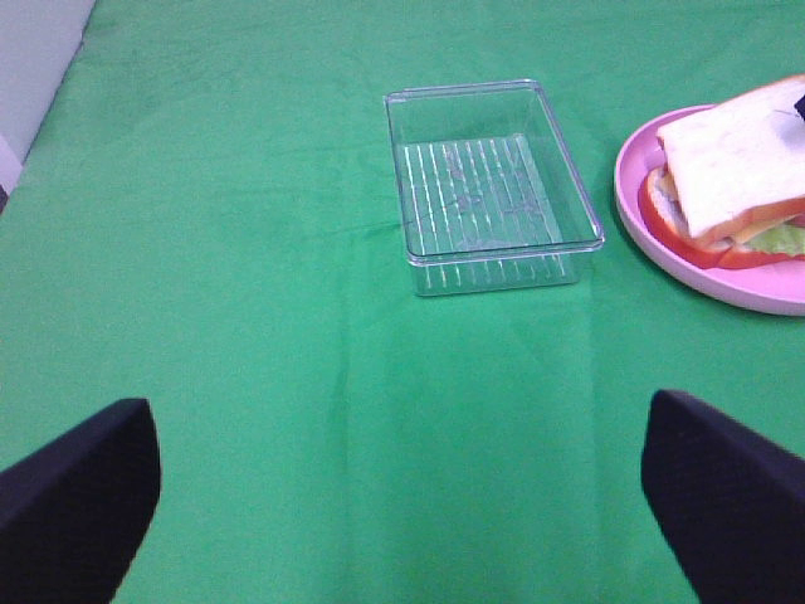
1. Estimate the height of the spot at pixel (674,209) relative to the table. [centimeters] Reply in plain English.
Its height is 2cm.
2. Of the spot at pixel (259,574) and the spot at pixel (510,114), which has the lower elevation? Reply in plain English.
The spot at pixel (259,574) is lower.
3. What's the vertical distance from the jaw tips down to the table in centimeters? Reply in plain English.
The drop is 24cm.
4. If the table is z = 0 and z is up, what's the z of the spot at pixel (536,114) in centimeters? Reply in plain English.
Its height is 3cm.
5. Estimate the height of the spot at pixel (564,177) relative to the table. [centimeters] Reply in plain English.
Its height is 4cm.
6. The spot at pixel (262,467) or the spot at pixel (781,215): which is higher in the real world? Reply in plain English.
It's the spot at pixel (781,215).
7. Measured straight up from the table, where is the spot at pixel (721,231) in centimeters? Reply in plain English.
Its height is 3cm.
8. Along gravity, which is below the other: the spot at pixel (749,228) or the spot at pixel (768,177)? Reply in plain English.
It's the spot at pixel (749,228).
